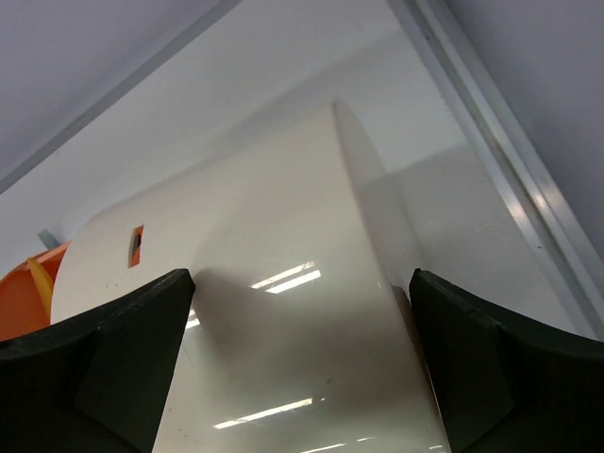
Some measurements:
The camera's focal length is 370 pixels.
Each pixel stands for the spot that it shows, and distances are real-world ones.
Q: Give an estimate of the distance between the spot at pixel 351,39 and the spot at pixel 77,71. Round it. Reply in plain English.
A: Roughly 35 cm in a straight line.
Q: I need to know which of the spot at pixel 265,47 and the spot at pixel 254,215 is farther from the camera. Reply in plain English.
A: The spot at pixel 265,47 sits farther back.
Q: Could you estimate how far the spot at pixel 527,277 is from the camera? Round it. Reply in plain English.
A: Close to 32 cm.
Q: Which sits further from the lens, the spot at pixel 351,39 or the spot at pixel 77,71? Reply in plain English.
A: The spot at pixel 77,71, I'd say.
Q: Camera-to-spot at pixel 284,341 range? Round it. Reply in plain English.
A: About 14 cm from the camera.
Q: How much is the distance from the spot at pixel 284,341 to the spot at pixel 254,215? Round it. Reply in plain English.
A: About 5 cm.
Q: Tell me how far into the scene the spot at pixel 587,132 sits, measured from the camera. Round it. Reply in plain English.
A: That's 26 cm.
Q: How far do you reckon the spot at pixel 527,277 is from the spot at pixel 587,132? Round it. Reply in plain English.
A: Roughly 13 cm in a straight line.
